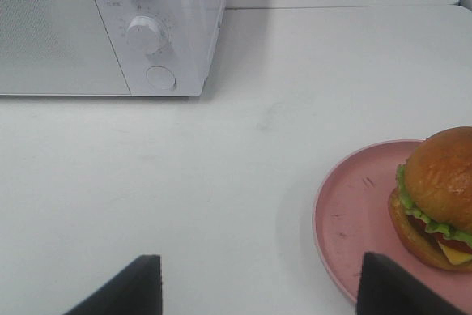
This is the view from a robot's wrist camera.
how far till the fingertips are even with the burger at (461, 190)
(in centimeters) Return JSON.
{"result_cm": 17.8}
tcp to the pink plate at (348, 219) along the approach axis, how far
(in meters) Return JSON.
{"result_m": 0.255}
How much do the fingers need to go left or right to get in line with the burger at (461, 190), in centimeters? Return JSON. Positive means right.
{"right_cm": 15.6}
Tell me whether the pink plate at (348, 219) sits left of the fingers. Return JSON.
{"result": false}
